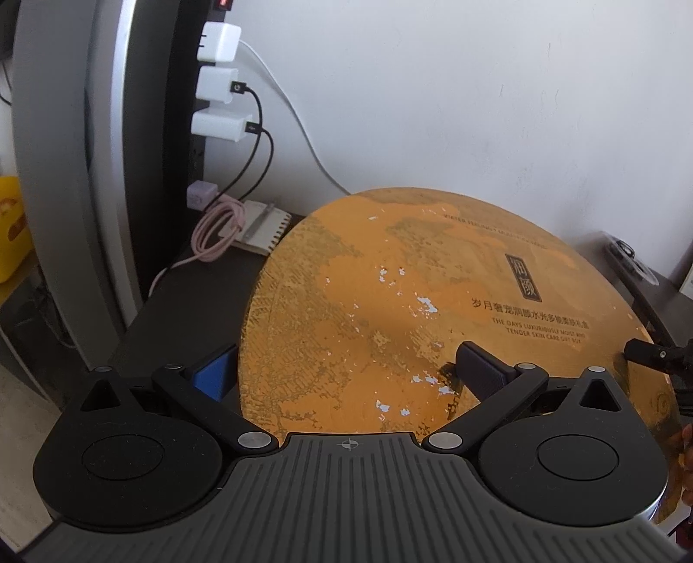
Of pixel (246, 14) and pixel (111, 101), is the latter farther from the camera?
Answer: No
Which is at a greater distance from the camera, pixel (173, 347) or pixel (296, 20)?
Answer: Pixel (296, 20)
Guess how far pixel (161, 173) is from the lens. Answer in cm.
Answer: Roughly 35.8 centimeters
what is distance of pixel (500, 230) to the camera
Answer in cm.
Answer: Roughly 24.6 centimeters
